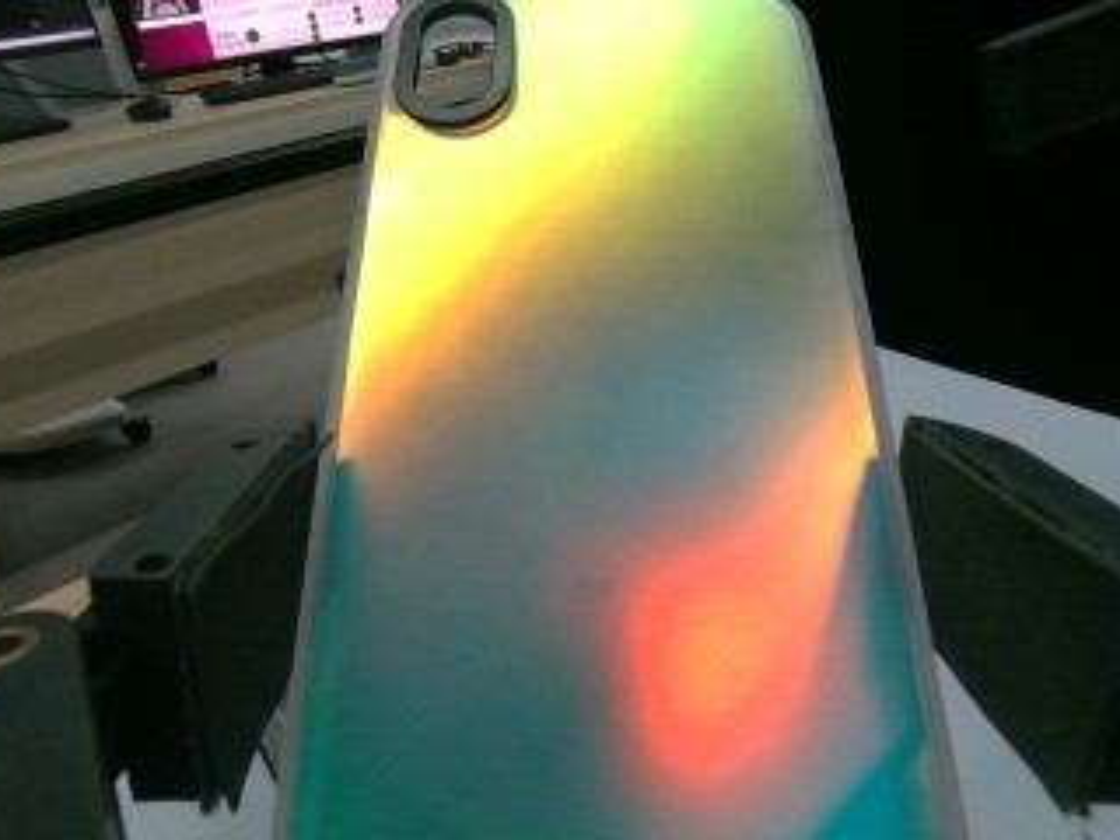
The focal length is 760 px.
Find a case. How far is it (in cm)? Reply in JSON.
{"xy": [607, 456], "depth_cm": 8.8}
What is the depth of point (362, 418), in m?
0.09
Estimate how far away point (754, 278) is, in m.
0.10
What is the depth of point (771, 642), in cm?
8.1
